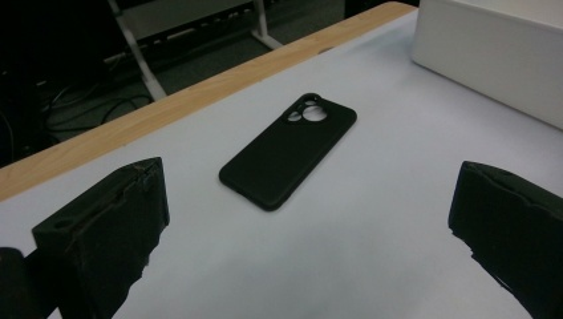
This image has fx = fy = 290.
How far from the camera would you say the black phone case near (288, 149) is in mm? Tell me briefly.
It's 306 mm away.
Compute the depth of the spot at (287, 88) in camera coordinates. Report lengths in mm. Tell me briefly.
Depth: 399 mm.
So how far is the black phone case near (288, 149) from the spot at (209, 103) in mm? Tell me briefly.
approx 183 mm
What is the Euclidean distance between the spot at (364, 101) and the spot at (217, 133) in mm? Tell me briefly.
It's about 188 mm.
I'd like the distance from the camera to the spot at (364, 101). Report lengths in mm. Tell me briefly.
363 mm, roughly.
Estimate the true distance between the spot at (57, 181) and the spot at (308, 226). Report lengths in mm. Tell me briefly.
roughly 284 mm
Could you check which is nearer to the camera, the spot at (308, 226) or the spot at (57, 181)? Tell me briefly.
The closer one is the spot at (308, 226).
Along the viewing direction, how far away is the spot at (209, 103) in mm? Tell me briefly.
The depth is 428 mm.
